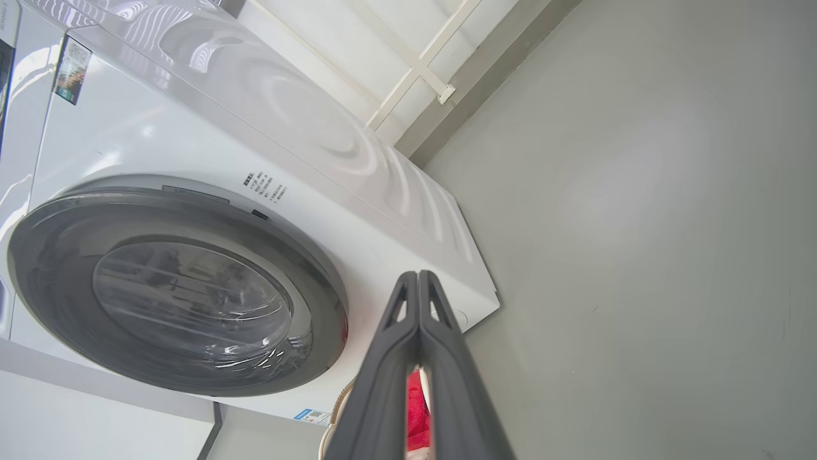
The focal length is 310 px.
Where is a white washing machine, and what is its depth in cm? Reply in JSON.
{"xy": [219, 221], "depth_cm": 38.2}
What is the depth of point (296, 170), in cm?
41.3
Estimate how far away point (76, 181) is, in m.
0.375
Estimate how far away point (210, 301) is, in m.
0.575
